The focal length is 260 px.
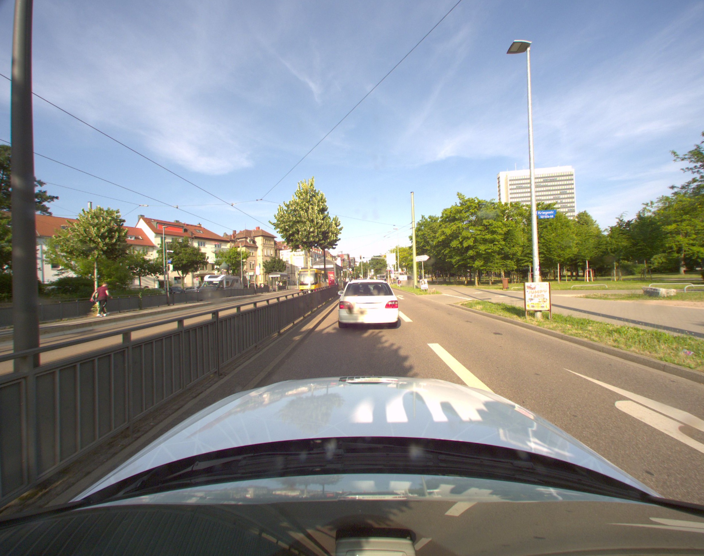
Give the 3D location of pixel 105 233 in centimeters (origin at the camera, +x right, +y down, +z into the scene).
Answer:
(-1266, -215, 1326)

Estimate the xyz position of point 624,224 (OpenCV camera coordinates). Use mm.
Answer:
(31514, -5981, 31051)

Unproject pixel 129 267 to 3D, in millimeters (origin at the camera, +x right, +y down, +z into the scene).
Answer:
(-27939, -1110, 32400)

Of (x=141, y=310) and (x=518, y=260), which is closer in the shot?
(x=141, y=310)

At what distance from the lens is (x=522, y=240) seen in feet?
84.6

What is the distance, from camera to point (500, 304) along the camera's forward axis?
11510 mm

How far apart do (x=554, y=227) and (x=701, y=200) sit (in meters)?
9.49

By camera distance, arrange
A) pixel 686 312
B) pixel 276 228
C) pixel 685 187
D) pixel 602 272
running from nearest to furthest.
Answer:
pixel 686 312 < pixel 276 228 < pixel 685 187 < pixel 602 272

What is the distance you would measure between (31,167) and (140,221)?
236 ft

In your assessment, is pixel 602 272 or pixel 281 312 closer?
pixel 281 312

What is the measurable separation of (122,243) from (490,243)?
31.3 metres

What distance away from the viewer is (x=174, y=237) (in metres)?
49.2

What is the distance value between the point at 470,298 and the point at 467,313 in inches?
240

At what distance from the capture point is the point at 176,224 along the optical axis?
63498 millimetres

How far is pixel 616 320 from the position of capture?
7.35 m

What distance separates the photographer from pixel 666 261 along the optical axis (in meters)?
47.9

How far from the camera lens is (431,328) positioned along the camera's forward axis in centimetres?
750

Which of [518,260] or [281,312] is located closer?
[281,312]

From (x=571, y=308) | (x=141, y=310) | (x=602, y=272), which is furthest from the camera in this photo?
(x=602, y=272)

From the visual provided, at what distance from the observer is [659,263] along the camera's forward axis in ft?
158

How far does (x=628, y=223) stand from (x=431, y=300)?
102ft

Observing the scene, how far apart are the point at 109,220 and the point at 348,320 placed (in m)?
15.0

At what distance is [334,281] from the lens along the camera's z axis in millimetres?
21428
